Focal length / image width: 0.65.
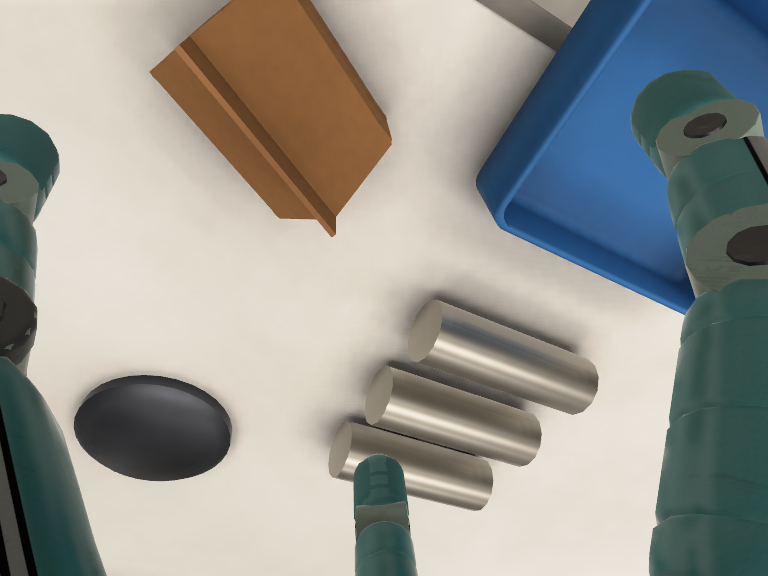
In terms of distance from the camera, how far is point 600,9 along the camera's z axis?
212mm

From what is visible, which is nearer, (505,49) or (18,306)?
(18,306)

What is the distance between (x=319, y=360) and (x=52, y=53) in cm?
21.7

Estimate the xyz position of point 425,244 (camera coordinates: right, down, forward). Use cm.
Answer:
(2.4, -2.5, 29.3)

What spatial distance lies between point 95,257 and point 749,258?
0.980 feet

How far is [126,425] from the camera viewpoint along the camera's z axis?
1.113 feet

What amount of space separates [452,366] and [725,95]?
0.22 m

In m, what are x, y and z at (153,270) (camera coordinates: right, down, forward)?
(-0.131, -0.010, 0.288)

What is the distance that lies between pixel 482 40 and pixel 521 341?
171 millimetres

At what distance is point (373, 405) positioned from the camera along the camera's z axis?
334 millimetres

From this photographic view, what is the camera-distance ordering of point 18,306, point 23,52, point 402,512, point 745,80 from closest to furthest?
point 18,306, point 402,512, point 23,52, point 745,80

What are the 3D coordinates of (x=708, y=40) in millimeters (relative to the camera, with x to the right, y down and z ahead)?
(152, -116, 237)

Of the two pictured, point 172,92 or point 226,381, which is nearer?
point 172,92

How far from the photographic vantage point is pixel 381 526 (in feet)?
0.49

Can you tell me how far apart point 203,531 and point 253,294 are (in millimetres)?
264

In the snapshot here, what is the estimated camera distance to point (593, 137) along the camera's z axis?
0.26m

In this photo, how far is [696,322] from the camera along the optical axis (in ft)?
0.22

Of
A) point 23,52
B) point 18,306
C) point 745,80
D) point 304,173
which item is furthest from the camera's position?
point 745,80

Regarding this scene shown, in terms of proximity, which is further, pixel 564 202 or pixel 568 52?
pixel 564 202

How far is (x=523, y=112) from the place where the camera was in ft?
0.80

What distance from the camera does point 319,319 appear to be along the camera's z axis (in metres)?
0.32

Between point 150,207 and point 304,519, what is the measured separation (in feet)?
1.01

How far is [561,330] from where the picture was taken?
13.42 inches
